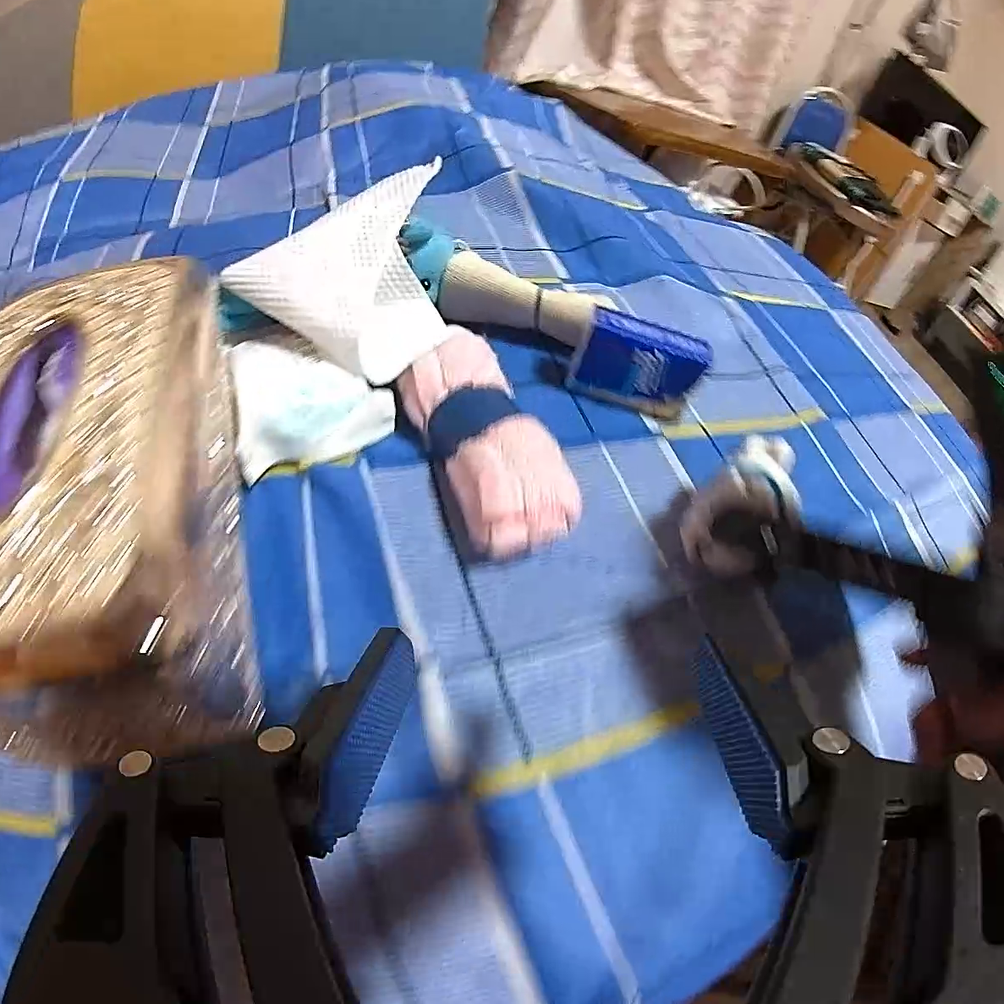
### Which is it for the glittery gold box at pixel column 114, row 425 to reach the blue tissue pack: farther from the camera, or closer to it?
farther

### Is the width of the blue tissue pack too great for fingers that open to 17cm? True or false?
false

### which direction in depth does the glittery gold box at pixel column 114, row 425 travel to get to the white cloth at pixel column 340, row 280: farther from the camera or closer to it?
farther

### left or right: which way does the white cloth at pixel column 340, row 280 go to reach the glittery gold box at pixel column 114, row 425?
left

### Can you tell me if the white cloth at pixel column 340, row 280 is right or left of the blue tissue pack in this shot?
left

